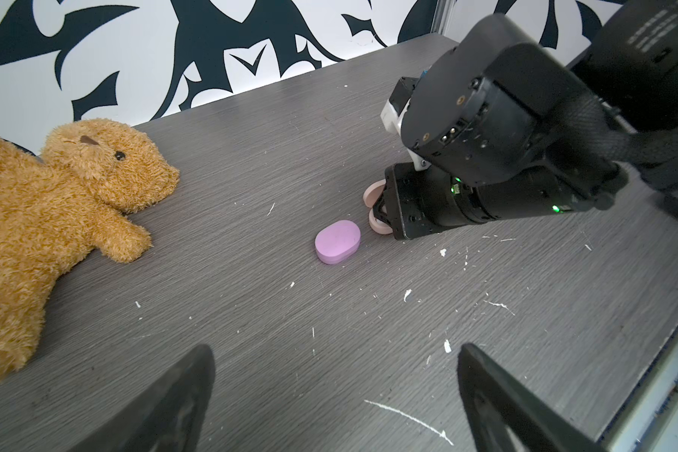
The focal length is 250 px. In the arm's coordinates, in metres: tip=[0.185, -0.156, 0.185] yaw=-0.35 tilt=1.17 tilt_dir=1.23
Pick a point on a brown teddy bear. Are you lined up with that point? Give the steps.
Brown teddy bear: at (40, 211)
Spot straight below the gripper: (336, 410)
Error right in the image ≈ -0.323 m
Error up in the image ≈ 0.166 m
Image right, in the arm's axes = (cos(yaw), sin(yaw)) = (cos(-0.35), sin(-0.35)) = (0.939, -0.343)
Image up, in the arm's axes = (-sin(yaw), cos(yaw)) = (0.343, 0.939)
Move = error right × image right + error up × image up = -0.323 × (0.939, -0.343) + 0.166 × (0.343, 0.939) = (-0.246, 0.267) m
New position = tip + move = (0.185, -0.156) + (-0.246, 0.267) = (-0.061, 0.111) m
Length of the move = √((-0.246)² + 0.267²) = 0.363 m
Lined up (within 0.02 m)? 0.363 ≥ 0.02, so no
